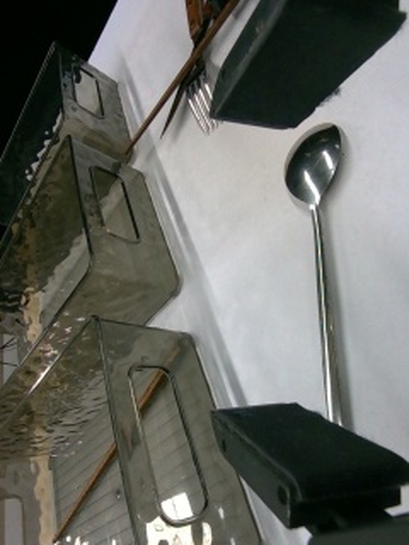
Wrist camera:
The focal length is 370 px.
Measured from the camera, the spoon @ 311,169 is 22 cm away.
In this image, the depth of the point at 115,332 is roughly 22 cm.
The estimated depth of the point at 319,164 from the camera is 22 cm.
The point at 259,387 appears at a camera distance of 21 cm.
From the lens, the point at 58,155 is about 33 cm away.
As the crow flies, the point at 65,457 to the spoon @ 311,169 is 35 cm.
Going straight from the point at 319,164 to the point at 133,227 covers 15 cm.
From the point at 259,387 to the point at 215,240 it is 11 cm.
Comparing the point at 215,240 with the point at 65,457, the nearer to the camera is the point at 215,240.
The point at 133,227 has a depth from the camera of 30 cm.
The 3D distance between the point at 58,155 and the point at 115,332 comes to 20 cm.
